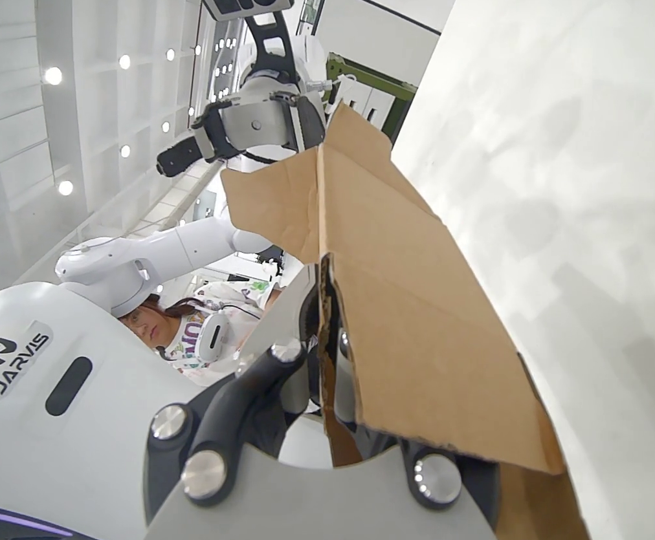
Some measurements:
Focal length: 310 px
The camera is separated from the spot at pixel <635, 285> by 17.1 cm.
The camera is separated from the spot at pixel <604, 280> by 19.1 cm.
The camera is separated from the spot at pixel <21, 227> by 385.3 cm.
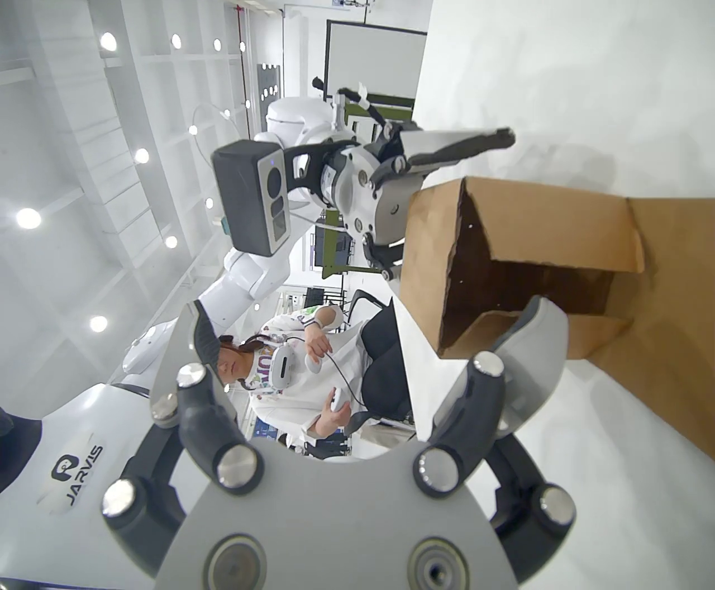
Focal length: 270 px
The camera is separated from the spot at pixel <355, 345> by 103.5 cm.
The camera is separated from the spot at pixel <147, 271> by 448.6 cm.
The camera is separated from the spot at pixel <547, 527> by 5.5 cm.
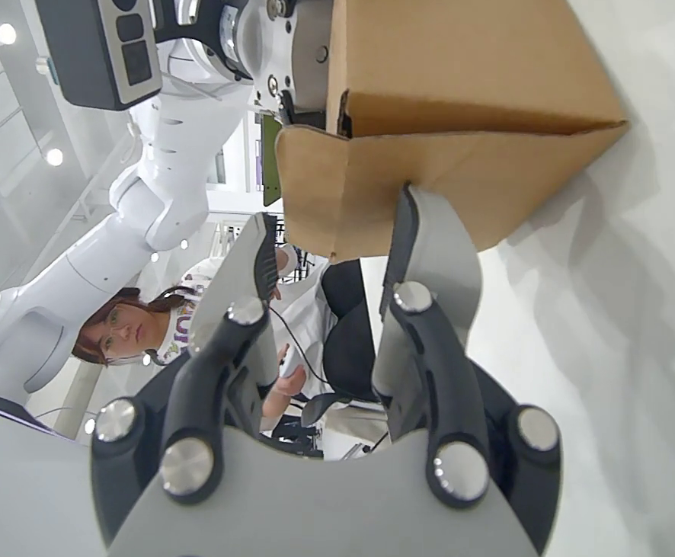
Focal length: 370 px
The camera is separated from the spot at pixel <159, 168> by 41.5 cm.
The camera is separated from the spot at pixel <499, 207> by 12.7 cm.
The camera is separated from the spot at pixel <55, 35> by 12.8 cm.
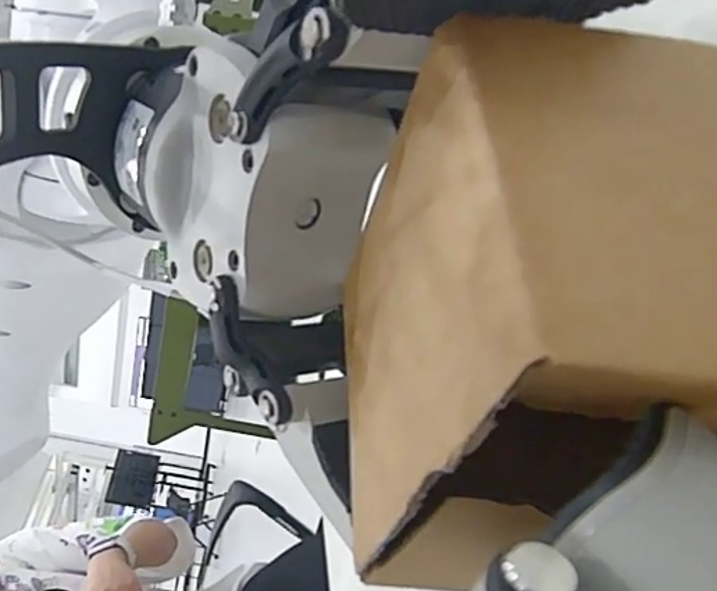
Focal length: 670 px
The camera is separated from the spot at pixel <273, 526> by 106.6 cm.
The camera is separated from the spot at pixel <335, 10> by 12.3 cm.
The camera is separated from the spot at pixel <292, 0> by 15.4 cm.
